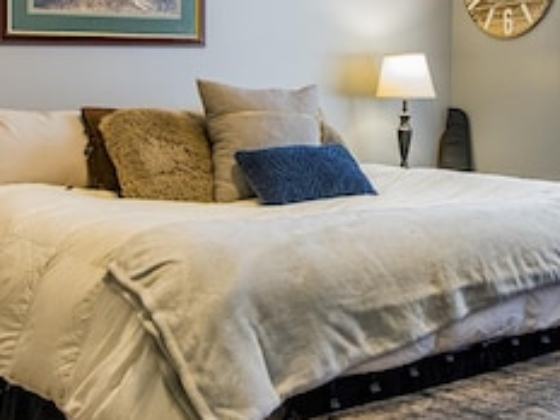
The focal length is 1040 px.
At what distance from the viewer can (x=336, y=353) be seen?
7.95 feet

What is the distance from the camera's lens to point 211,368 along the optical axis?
7.33ft

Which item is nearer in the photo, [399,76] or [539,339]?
[539,339]

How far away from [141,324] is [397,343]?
0.61 m

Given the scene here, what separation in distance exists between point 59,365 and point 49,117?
5.02ft

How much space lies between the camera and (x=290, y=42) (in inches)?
191

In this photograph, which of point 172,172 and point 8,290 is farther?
point 172,172

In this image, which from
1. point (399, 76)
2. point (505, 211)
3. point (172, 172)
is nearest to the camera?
point (505, 211)

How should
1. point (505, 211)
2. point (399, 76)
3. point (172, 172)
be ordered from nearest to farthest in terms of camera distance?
point (505, 211), point (172, 172), point (399, 76)

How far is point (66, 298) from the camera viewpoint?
2.64 m

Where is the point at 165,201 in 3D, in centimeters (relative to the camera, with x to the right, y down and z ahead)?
(-38, -3, 358)

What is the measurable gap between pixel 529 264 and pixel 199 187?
134cm

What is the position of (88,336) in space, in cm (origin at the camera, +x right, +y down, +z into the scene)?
(-44, 29, 253)

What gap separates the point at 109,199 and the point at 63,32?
39.4 inches

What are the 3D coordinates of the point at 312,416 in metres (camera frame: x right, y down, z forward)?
(0.08, 0.48, 2.53)

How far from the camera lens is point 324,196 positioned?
3546 millimetres

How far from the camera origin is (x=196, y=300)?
7.47ft

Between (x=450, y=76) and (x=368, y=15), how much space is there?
64 cm

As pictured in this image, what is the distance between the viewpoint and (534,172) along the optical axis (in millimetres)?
5053

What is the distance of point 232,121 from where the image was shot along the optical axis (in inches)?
151

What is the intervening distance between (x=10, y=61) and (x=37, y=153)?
0.54 metres

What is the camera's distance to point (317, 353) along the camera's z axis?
239 centimetres
